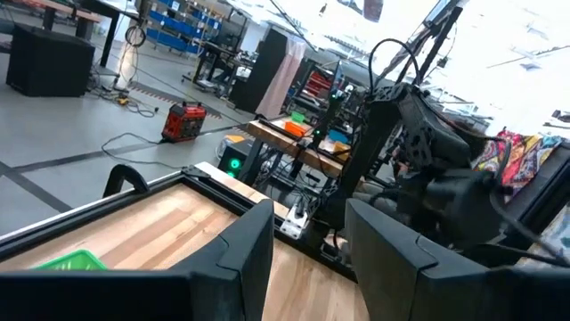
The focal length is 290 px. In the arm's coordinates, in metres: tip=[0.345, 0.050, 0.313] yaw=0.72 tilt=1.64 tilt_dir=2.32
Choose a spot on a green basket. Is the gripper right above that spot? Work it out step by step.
Green basket: pixel (67, 261)
Spot straight below the gripper: below the image
Error right in the image ≈ -0.191 m
Error up in the image ≈ 0.206 m
Image right, in the arm's axes = (cos(yaw), sin(yaw)) = (cos(0.72), sin(0.72)) = (0.752, 0.659)
Image up, in the arm's axes = (-sin(yaw), cos(yaw)) = (-0.659, 0.752)
Move = error right * image right + error up * image up = -0.191 * (0.752, 0.659) + 0.206 * (-0.659, 0.752) = (-0.279, 0.029) m
Goal = tip + move = (0.345, 0.050) + (-0.279, 0.029) = (0.066, 0.079) m
Length of the move = sqrt((-0.279)^2 + 0.029^2) = 0.281 m
Lined up (within 0.02 m)? 0.281 >= 0.02, so no
